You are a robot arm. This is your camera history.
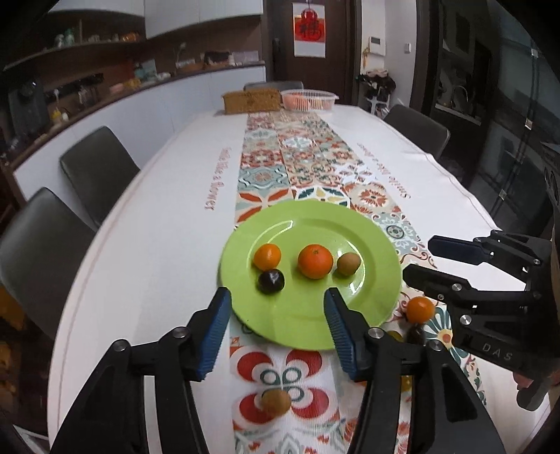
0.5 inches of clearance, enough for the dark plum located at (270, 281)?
No.
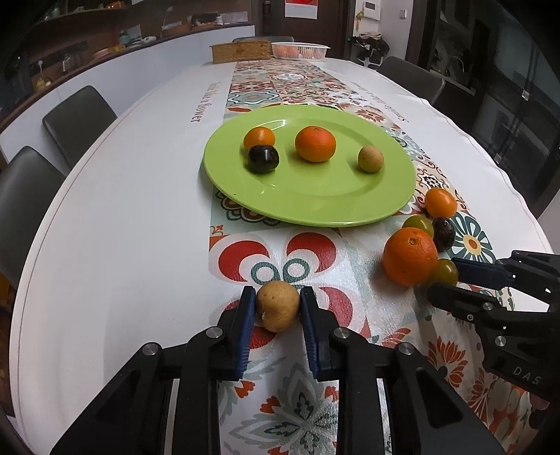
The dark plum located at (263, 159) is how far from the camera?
~7.0 inches.
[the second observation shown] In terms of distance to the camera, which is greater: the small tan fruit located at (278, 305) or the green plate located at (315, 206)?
The green plate.
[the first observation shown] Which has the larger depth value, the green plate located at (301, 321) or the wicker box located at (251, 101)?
The wicker box.
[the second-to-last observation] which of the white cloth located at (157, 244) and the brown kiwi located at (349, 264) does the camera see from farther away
The white cloth.
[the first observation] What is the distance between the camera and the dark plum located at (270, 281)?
~8.8 inches.
